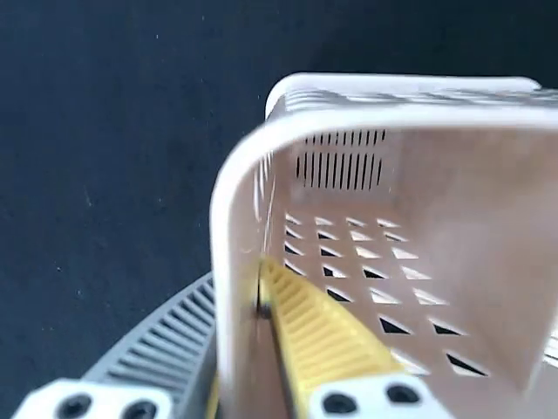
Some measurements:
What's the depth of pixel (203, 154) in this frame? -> 8.4 inches.
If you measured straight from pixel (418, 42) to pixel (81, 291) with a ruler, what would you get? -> 9.1 inches.
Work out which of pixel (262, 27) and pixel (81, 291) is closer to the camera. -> Pixel (262, 27).
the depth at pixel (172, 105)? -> 8.1 inches.
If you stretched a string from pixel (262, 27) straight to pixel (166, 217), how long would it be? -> 4.4 inches.
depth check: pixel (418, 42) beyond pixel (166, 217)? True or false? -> False.
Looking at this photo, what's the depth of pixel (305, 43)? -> 7.7 inches.
